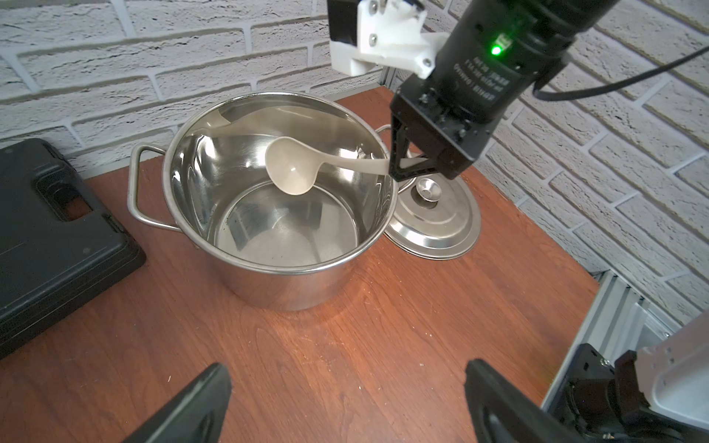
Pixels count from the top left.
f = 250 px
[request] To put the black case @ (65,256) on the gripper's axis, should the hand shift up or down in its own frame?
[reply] down
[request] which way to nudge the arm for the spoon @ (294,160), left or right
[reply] left
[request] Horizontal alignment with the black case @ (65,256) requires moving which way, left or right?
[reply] left
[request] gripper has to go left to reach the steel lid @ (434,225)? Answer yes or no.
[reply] No
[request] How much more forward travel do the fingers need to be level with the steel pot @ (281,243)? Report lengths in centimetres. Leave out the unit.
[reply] 29.5
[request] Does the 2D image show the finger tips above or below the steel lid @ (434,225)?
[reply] Below
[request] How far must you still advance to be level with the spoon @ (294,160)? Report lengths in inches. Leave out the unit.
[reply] 11.8
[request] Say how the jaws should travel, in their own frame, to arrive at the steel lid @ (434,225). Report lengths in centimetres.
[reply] right 16.7, down 12.8 and forward 37.4
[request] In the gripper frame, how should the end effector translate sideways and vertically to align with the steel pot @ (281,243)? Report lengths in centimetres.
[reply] left 11.1 and down 12.1
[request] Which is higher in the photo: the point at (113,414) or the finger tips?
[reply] The finger tips
